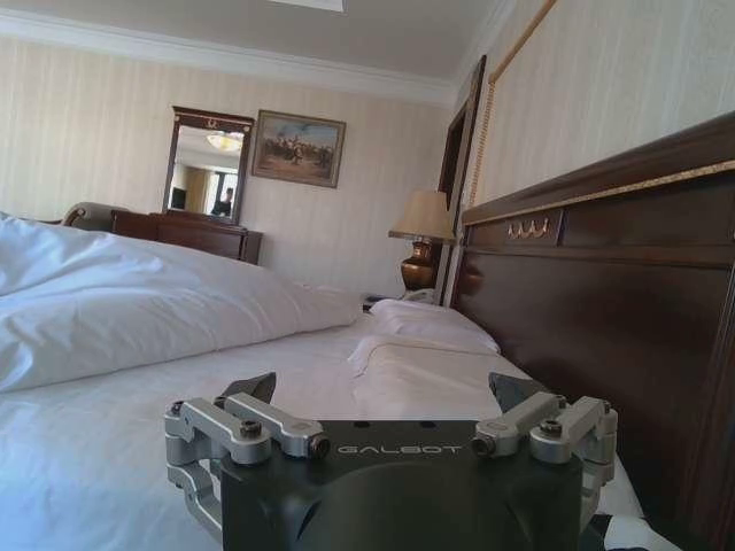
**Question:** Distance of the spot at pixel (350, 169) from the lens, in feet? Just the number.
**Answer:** 13.5

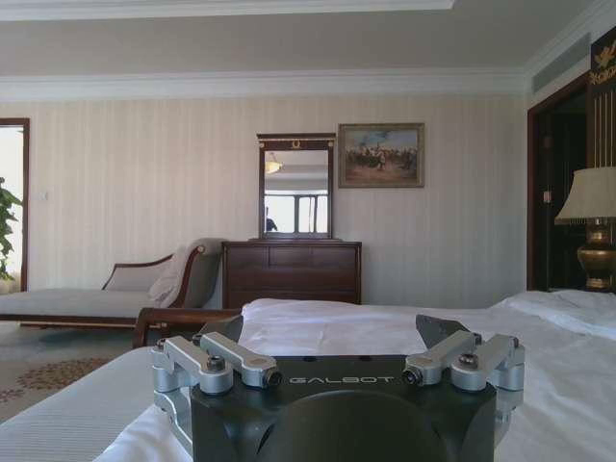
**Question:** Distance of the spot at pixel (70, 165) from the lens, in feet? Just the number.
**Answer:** 12.1

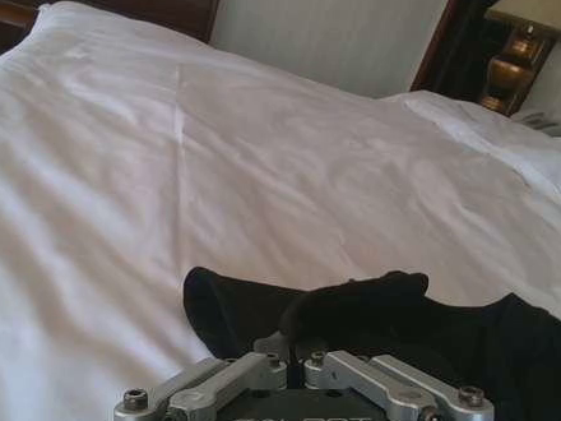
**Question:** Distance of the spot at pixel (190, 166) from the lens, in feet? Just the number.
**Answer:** 1.8

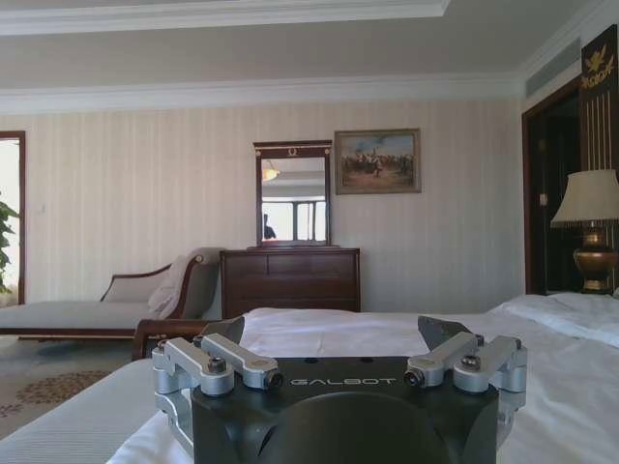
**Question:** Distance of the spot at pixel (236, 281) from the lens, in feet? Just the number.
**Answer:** 10.3

